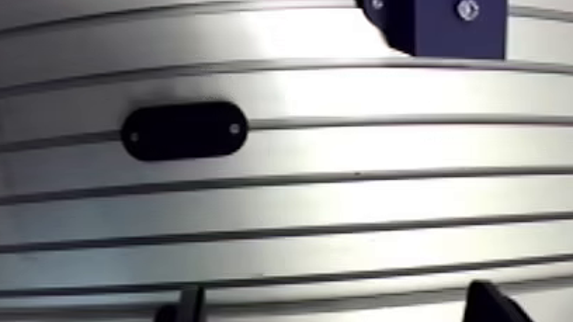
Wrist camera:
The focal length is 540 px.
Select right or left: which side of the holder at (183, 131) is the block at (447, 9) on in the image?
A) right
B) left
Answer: A
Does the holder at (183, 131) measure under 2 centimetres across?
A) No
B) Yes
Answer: A
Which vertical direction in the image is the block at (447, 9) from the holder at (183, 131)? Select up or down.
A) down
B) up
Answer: B
